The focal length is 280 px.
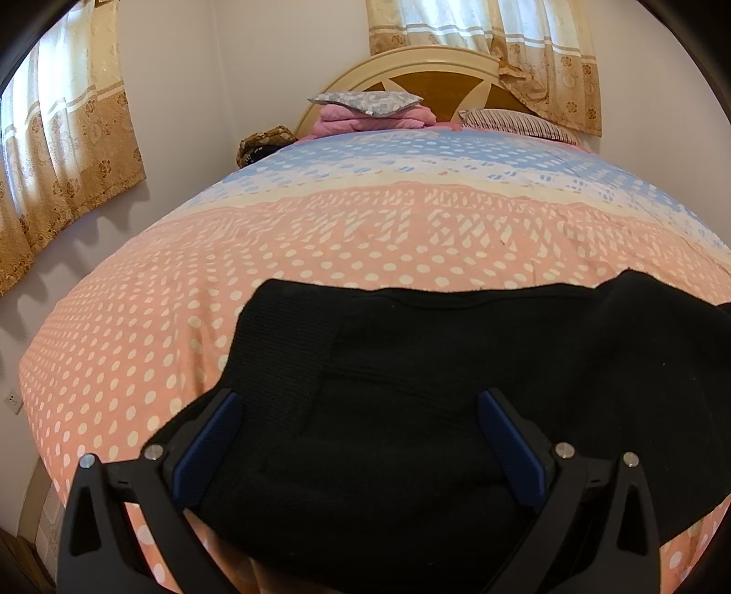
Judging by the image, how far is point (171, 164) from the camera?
1.188 m

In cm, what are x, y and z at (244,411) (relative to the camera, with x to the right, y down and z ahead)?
(-4.5, 4.0, 10.2)

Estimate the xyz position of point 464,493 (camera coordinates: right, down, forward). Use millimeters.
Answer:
(34, 57, 70)

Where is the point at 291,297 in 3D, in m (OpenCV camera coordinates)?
(-0.033, -0.007, 0.139)

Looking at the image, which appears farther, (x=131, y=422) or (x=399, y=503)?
(x=131, y=422)

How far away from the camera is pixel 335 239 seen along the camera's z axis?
0.244 m

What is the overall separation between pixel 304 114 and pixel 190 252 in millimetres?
1755

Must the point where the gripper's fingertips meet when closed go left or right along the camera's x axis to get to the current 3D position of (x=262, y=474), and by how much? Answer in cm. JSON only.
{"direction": "left", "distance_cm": 3.2}

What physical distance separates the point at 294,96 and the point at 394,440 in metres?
2.039

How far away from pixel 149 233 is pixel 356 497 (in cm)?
54.6

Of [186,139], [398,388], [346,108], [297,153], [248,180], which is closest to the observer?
[398,388]

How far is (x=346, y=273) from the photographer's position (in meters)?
0.200

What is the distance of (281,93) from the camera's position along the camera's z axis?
142.7 cm

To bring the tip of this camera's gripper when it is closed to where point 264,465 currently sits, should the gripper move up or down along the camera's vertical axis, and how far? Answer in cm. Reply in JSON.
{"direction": "down", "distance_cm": 1.8}

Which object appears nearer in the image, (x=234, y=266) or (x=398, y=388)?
(x=398, y=388)

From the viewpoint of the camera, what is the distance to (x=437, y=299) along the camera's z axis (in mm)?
132

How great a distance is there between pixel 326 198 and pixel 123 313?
10.79 inches

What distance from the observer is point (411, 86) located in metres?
1.262

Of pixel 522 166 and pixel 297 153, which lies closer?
pixel 522 166

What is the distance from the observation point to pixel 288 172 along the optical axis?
1.739 ft

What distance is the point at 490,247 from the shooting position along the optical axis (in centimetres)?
21.1

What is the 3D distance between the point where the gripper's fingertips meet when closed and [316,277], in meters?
0.097

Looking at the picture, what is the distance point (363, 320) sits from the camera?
126 millimetres

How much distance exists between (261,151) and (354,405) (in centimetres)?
174.6

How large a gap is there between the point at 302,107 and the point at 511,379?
1.989 meters

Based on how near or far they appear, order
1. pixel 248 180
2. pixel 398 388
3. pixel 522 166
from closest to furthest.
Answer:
1. pixel 398 388
2. pixel 522 166
3. pixel 248 180

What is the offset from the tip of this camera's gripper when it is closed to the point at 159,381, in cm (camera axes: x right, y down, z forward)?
(-12.2, 0.9, 0.9)
